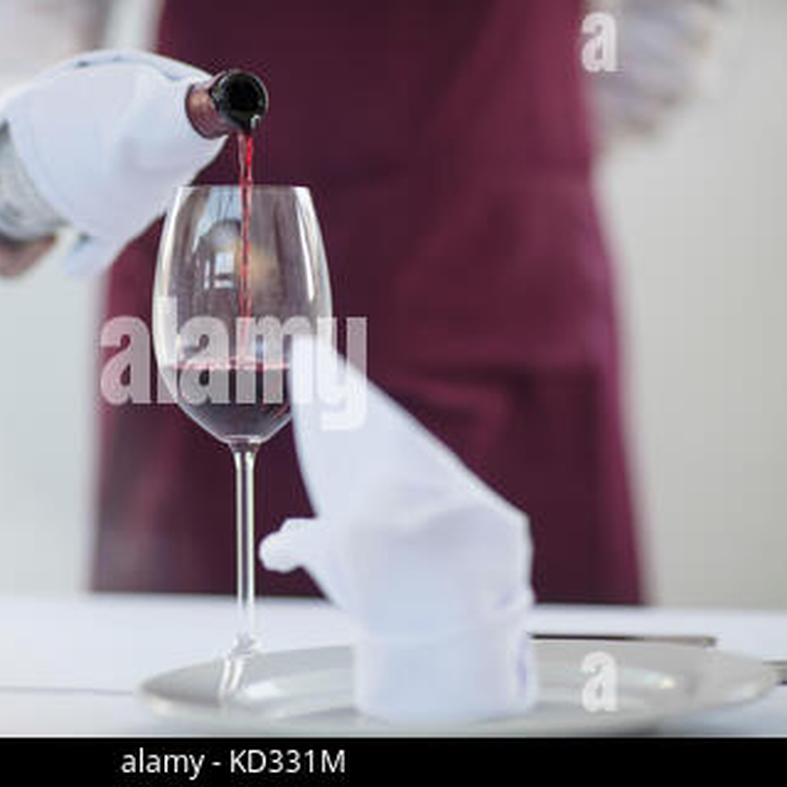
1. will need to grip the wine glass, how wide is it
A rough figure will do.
The wine glass is roughly 8 centimeters across.
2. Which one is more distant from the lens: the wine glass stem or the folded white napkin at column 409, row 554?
Of the two, the wine glass stem and the folded white napkin at column 409, row 554, the farther is the wine glass stem.
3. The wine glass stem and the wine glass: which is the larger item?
The larger object between the wine glass stem and the wine glass turns out to be the wine glass.
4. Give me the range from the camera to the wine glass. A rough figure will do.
The camera is separated from the wine glass by 118 centimeters.
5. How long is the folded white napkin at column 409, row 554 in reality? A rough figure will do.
The length of the folded white napkin at column 409, row 554 is about 16 centimeters.
